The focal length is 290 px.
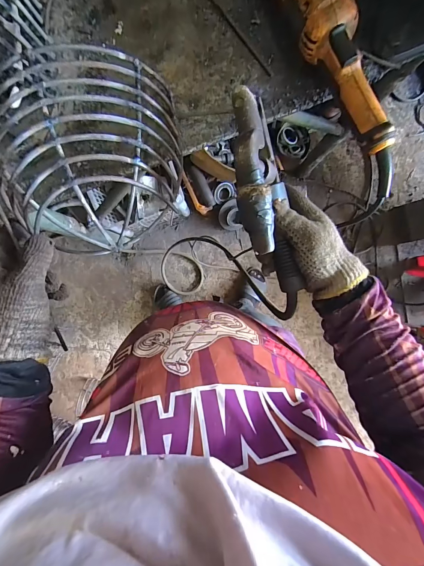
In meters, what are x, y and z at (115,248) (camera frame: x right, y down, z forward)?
(-0.117, -0.041, 0.355)

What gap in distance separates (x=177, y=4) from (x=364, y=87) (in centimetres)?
26.5

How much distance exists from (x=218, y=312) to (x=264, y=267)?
0.255ft

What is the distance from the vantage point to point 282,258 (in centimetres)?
34.8

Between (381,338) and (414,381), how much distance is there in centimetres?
5.0

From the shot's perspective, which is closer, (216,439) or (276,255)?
(216,439)

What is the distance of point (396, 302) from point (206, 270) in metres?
0.86

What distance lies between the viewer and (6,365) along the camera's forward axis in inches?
11.77

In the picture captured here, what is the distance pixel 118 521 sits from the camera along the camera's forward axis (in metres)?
0.15

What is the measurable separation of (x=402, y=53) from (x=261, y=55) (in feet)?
0.56

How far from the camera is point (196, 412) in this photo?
0.24 m

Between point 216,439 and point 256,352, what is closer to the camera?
point 216,439

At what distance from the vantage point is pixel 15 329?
12.08 inches

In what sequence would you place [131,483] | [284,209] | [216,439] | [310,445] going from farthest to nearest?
1. [284,209]
2. [216,439]
3. [310,445]
4. [131,483]

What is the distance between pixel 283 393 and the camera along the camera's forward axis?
0.865 ft

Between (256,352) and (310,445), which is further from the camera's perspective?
(256,352)

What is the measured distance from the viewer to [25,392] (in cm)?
31.0

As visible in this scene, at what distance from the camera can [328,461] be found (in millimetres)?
181

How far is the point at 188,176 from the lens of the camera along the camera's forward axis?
111.1 cm

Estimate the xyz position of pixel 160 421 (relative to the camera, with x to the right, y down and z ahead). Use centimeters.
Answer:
(-4.2, 11.2, 23.8)

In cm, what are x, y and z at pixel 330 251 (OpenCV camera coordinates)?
(12.7, -3.4, 31.3)

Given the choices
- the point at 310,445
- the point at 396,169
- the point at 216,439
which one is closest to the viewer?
the point at 310,445

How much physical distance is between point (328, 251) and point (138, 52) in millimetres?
351
